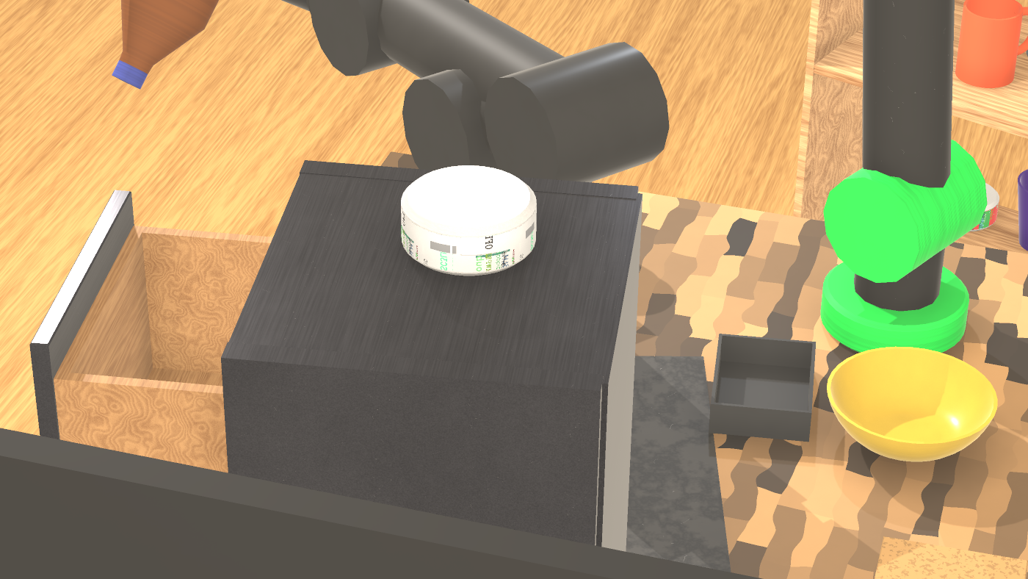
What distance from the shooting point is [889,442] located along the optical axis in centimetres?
186.3

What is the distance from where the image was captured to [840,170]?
3037mm

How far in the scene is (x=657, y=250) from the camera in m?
2.17

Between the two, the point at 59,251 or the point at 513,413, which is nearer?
the point at 513,413

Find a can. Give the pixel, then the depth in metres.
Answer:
(468, 220), 1.494 metres

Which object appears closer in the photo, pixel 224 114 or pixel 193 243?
pixel 193 243

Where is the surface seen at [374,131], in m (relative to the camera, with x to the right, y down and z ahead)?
(-0.223, -0.251, 3.866)

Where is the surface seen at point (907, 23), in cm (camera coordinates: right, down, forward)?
(30.7, -20.7, 189.8)

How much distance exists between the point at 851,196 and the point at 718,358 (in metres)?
0.17

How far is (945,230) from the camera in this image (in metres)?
1.98

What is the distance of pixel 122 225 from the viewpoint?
161.1cm

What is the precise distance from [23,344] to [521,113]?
167.8 centimetres

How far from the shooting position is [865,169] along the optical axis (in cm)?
198.8

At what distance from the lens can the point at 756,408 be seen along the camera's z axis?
1917mm

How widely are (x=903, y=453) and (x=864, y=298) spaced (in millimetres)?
206

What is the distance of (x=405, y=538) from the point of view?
1086 millimetres

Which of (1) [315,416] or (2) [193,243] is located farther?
(2) [193,243]

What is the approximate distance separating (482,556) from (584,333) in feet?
1.28
